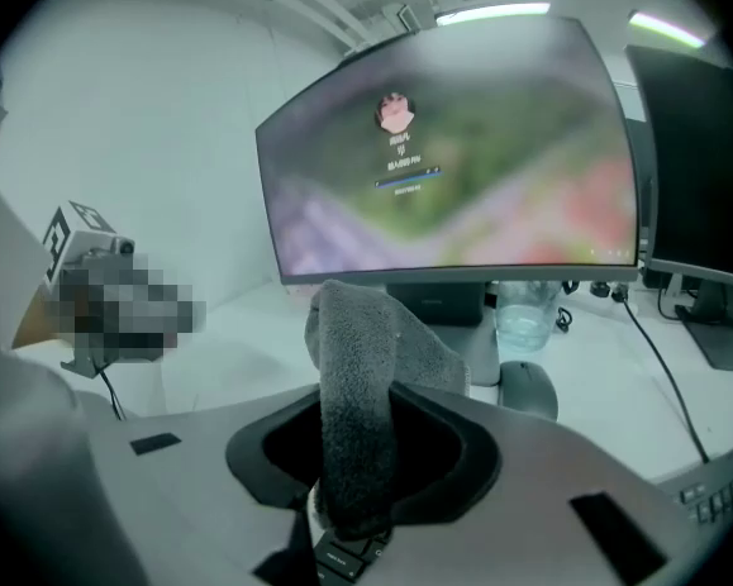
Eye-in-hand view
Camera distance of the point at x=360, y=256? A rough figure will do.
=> 263 mm
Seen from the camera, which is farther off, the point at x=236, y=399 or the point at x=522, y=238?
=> the point at x=236, y=399
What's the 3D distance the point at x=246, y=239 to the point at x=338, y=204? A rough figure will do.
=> 871 mm
